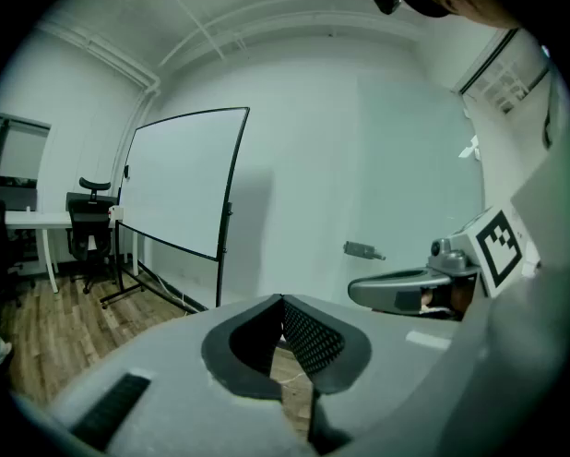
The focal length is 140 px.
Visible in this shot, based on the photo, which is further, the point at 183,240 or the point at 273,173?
the point at 273,173

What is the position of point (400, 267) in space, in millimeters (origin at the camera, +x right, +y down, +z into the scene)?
(815, 272, 804)

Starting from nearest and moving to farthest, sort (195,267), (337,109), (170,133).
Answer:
(170,133) → (337,109) → (195,267)

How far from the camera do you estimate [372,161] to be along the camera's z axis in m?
0.846

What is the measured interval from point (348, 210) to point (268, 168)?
656 millimetres

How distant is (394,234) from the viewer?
81.8 centimetres

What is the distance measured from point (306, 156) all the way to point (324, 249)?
68.5 cm

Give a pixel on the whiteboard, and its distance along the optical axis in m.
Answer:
(180, 177), 0.709 m

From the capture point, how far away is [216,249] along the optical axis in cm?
70.0

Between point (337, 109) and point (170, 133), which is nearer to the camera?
point (170, 133)

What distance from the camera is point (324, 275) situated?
935 mm

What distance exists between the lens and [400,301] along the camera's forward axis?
3.95 inches

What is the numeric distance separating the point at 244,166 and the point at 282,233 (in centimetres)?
62.5

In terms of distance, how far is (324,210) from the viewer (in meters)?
0.935

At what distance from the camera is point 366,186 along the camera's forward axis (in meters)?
0.863

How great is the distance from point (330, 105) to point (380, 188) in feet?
2.593

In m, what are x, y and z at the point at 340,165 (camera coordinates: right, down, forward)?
(0.396, -0.445, 0.903)

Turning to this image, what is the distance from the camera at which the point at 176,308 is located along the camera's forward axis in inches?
44.53
